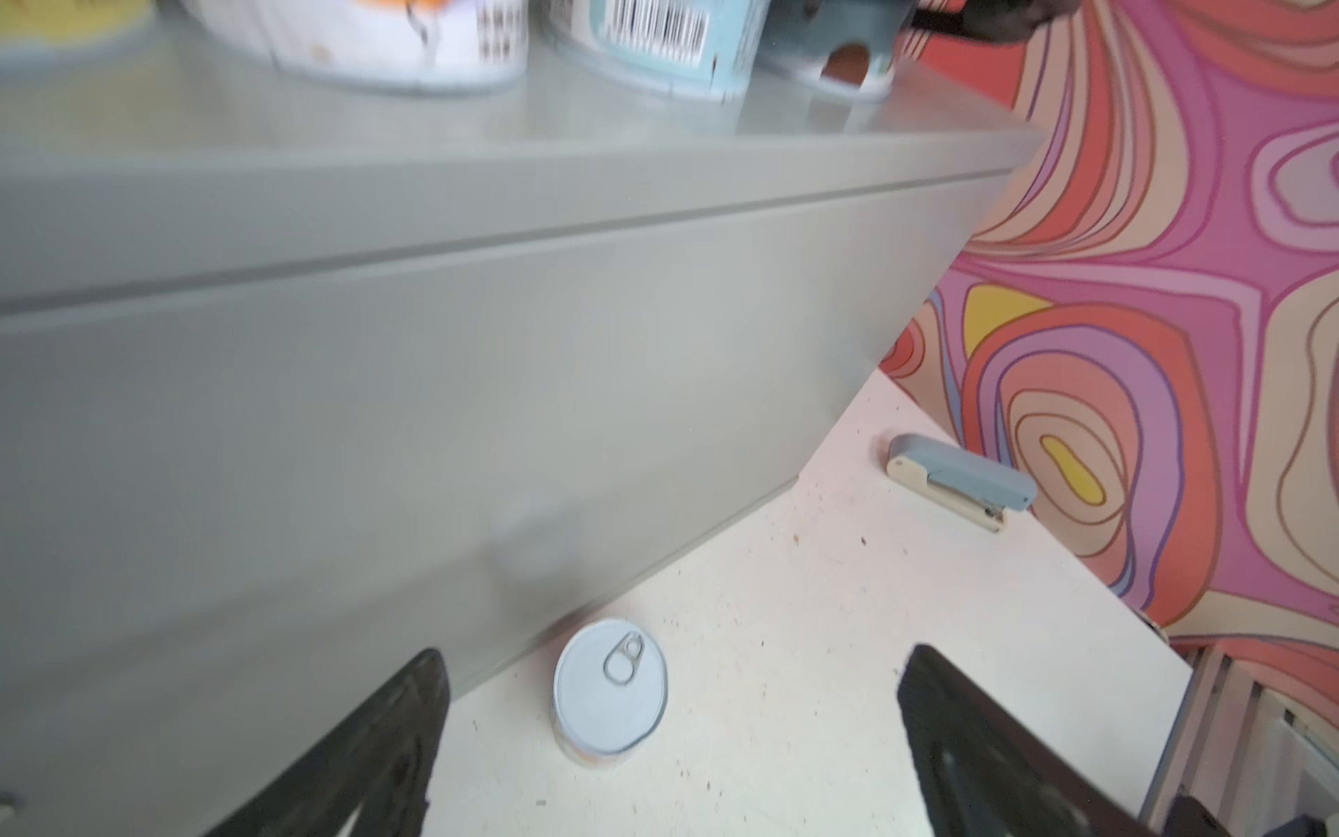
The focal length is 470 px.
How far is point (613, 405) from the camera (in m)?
0.190
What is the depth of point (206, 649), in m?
0.148
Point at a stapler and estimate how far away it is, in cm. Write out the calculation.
Location: (964, 480)
Opposite edges: (946, 507), (970, 452)
Apparent size = √((970 − 946)² + (507 − 452)²) = 60 px
Physical size ≈ 6.7 cm
Depth = focal length × physical size / apparent size = 470 × 6.7 / 60 = 52.5 cm
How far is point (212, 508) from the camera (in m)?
0.115
